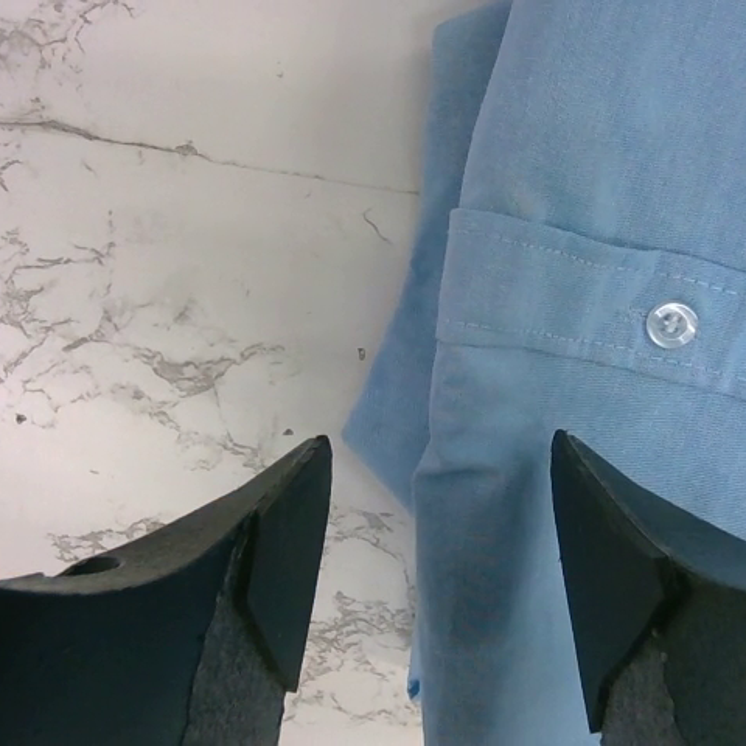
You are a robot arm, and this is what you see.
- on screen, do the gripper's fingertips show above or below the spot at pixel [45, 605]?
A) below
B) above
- B
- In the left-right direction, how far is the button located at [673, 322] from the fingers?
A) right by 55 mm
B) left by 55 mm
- A
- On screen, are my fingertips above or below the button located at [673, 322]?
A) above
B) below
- B
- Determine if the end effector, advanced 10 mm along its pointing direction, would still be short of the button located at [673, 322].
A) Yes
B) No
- A
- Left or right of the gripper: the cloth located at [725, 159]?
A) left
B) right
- B
